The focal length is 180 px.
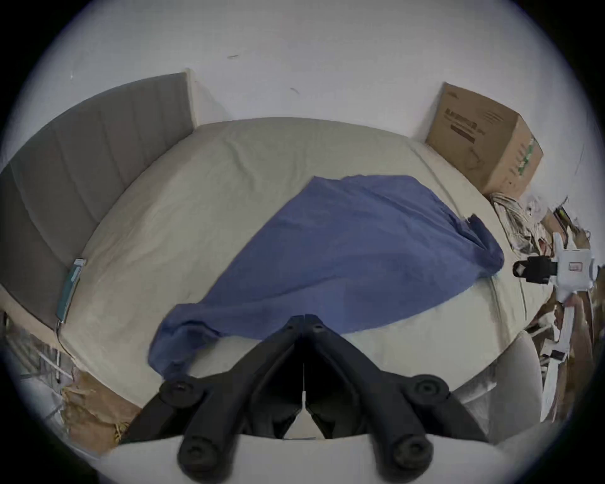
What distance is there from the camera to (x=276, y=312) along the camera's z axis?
20.2 centimetres

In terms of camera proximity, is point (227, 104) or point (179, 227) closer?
point (179, 227)

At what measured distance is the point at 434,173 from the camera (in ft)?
1.823

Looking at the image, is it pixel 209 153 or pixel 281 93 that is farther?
pixel 281 93

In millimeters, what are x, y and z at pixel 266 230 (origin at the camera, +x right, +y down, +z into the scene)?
(-59, -20, 290)

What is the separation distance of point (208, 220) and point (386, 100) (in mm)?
1136

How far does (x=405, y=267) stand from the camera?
0.825 ft

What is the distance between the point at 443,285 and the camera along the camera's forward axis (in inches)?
9.31

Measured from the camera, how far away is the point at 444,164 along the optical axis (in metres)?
0.675

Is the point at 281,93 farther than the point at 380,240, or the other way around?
the point at 281,93

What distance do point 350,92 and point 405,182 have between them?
74.0 cm

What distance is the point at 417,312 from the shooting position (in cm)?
21.6

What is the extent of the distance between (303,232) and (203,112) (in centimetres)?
104.2

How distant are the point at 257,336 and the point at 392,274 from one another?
8.03 inches

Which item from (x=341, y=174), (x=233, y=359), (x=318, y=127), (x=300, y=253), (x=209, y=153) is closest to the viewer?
(x=233, y=359)

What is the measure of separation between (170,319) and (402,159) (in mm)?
810

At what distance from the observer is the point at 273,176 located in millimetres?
403

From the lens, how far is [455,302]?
230 mm

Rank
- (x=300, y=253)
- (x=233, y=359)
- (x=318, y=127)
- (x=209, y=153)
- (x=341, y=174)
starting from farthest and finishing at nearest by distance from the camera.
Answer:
1. (x=318, y=127)
2. (x=209, y=153)
3. (x=341, y=174)
4. (x=300, y=253)
5. (x=233, y=359)

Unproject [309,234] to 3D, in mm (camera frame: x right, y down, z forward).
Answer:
(10, -13, 283)

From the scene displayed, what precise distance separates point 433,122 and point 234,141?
1237mm

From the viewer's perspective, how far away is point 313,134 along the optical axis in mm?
646

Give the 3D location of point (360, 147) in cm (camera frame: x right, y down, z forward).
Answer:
(21.6, -36.0, 59.4)
